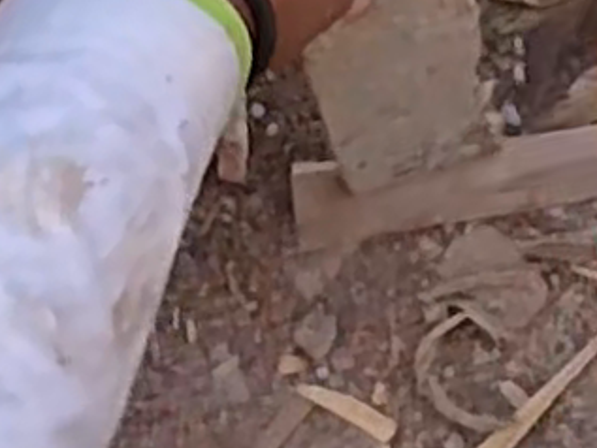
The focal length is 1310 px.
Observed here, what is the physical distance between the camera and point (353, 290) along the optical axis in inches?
26.12

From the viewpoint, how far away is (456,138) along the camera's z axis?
0.624 m

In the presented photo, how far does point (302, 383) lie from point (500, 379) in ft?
0.326

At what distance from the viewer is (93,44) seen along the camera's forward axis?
329 millimetres

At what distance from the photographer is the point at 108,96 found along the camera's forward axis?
32.2 cm

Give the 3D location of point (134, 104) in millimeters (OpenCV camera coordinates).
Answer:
(-39, -29, 323)

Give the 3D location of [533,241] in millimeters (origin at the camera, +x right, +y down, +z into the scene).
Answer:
(119, 9, 657)

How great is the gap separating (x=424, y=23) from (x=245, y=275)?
0.656ft

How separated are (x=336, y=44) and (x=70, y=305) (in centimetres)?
23.7

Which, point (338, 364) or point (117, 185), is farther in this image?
point (338, 364)

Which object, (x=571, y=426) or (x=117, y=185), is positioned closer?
(x=117, y=185)

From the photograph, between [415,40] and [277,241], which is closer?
[415,40]

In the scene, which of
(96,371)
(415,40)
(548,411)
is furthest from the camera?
(548,411)

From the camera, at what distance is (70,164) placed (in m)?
0.310

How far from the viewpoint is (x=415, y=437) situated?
64.8cm

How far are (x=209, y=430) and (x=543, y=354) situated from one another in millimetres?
171

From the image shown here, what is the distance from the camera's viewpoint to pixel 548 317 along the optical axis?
0.651m

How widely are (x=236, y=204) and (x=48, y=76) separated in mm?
347

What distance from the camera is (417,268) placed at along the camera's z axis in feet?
2.184

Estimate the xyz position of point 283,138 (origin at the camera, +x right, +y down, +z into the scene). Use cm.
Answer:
(-0.8, -4.4, 68.2)

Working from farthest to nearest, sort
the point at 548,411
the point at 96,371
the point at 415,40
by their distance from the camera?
the point at 548,411 > the point at 415,40 > the point at 96,371

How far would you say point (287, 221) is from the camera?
67.2 centimetres

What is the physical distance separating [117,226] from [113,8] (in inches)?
2.27
